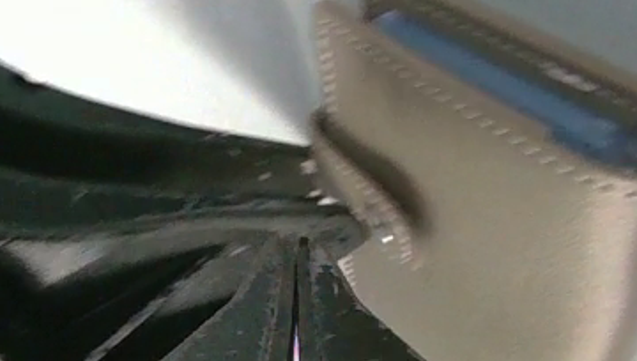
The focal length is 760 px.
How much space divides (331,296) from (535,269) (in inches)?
1.87

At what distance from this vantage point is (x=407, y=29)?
0.471 feet

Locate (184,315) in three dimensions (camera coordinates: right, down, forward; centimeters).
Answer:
(-3.1, 3.1, 17.7)

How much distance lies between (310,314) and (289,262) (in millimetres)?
26

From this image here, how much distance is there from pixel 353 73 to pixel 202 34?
0.247 feet

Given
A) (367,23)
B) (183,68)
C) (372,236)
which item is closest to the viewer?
(367,23)

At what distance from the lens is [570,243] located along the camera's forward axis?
129 mm

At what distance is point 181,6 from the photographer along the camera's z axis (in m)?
0.213

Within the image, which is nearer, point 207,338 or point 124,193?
point 207,338

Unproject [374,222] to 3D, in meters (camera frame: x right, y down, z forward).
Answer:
(0.013, 0.009, 0.173)

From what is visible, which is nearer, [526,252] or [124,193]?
[526,252]

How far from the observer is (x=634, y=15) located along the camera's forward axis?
11.4 centimetres

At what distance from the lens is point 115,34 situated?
257 mm

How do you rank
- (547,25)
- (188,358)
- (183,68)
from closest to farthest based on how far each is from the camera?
(188,358) < (547,25) < (183,68)

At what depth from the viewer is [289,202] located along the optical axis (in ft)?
0.574

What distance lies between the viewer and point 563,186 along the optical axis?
0.404ft

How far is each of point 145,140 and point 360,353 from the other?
105mm

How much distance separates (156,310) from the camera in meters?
0.171

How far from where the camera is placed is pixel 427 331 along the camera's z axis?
0.186 m

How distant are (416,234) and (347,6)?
5.1 cm

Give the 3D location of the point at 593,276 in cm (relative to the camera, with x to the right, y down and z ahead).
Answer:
(4.7, 1.6, 13.0)

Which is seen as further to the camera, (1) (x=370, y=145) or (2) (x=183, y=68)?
(2) (x=183, y=68)

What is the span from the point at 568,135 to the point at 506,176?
0.013 meters
